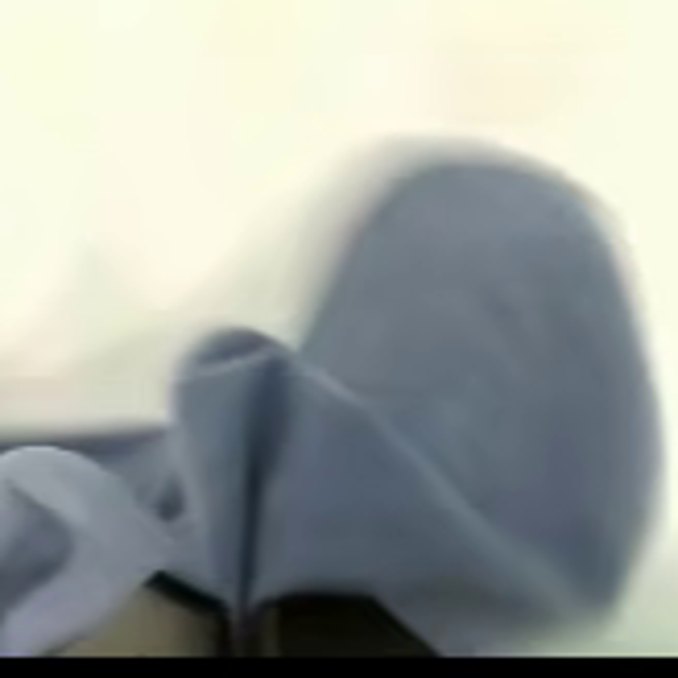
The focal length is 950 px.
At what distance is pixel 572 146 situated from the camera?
10.69 inches

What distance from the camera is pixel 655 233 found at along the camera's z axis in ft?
0.88

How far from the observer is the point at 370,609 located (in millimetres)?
147

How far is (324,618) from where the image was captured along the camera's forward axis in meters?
0.14

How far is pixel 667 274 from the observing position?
0.27 metres
